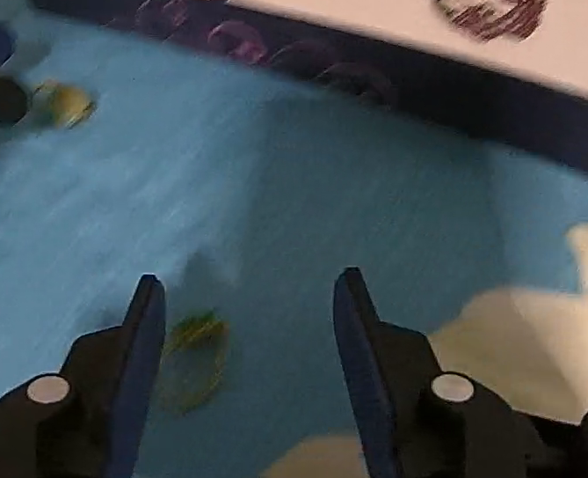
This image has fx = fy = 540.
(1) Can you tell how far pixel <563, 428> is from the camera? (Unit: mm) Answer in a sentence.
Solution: Relative to the camera, pixel <563, 428> sits at a depth of 79 millimeters.
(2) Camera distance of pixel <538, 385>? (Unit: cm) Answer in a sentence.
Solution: From where the picture was taken, pixel <538, 385> is about 12.3 centimeters away.
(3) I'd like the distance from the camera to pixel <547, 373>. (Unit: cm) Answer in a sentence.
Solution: Pixel <547, 373> is at a depth of 12.4 centimeters.
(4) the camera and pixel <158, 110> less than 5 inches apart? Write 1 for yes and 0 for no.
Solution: 0
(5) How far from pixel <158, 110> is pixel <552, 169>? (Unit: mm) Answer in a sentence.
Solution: distance from pixel <552, 169> to pixel <158, 110> is roughly 139 millimeters
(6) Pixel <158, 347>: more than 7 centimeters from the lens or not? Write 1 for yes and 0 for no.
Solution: 1
